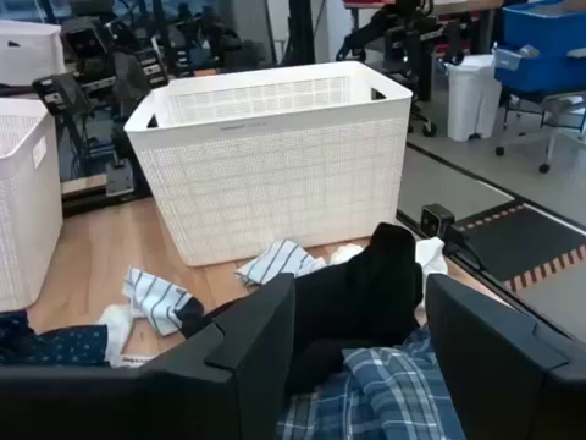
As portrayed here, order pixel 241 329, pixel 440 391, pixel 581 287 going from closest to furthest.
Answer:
pixel 241 329, pixel 440 391, pixel 581 287

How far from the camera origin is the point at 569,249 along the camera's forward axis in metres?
1.769

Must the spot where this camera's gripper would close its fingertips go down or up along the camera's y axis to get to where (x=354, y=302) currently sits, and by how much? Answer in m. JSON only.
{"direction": "down", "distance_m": 0.059}

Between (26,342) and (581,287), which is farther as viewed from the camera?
(581,287)

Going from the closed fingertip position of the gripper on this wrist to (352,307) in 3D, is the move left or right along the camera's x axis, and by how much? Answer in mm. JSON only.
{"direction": "right", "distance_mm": 38}

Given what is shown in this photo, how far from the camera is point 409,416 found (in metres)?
0.227

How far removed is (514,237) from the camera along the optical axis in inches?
74.80

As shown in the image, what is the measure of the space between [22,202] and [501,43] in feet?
9.252

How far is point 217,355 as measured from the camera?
63mm

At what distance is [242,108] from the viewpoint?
2.471ft

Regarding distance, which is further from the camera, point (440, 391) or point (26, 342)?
point (26, 342)

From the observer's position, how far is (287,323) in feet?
0.301

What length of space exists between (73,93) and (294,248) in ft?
1.271

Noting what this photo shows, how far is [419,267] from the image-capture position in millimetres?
389

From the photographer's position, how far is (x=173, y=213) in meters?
0.545

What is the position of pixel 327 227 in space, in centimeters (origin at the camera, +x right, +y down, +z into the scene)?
(5.3, 1.2, 59.5)

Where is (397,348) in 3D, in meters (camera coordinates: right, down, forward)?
(0.086, 0.105, 0.316)

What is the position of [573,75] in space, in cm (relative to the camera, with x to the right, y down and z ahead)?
(167.1, -86.6, 221.0)

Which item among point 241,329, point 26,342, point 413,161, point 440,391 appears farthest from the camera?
point 413,161

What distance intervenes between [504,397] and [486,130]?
3237 mm

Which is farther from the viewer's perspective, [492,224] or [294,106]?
[492,224]

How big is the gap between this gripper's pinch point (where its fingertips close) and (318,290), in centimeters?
28.5

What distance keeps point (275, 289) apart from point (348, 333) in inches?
11.71

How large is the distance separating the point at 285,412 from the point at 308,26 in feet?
2.295

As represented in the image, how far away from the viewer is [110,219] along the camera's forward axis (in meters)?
0.761

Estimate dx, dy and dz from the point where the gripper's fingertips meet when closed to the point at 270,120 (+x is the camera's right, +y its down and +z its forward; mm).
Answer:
(-46, -141, 379)

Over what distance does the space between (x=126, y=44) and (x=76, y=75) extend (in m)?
0.111
